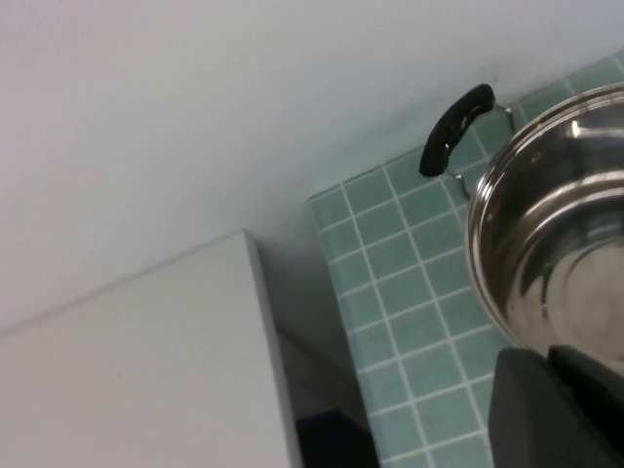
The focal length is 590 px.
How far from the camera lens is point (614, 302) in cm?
48.5

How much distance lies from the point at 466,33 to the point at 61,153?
14.10 inches

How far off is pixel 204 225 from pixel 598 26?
1.390ft

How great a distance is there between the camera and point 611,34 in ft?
1.790

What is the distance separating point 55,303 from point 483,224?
0.494 meters

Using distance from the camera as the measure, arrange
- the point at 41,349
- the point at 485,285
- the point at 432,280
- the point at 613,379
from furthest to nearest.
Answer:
the point at 41,349
the point at 432,280
the point at 485,285
the point at 613,379

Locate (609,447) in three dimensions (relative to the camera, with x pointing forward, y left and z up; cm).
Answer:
(7.8, -4.0, -2.7)

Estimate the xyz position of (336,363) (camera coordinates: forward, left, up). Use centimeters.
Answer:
(103.1, -4.9, -21.2)

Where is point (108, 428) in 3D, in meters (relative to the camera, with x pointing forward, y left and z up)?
(0.640, 0.216, -0.201)

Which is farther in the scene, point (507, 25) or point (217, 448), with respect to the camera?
point (217, 448)

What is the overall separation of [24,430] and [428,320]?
480 mm

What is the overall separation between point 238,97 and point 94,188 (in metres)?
0.165

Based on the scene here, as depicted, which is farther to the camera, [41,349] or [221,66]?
[41,349]

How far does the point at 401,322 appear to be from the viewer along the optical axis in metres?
0.563

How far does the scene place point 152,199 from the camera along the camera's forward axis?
22.78 inches

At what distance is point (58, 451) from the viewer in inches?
25.59

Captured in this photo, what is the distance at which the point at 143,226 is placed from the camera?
24.03 inches

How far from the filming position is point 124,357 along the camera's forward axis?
2.228 ft

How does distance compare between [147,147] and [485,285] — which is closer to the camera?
[485,285]

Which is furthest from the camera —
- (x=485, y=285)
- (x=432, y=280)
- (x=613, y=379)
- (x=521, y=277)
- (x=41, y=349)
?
(x=41, y=349)

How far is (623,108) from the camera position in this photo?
0.444 meters

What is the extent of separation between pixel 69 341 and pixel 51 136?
0.325 m

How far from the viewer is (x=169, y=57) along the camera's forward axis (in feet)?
1.480
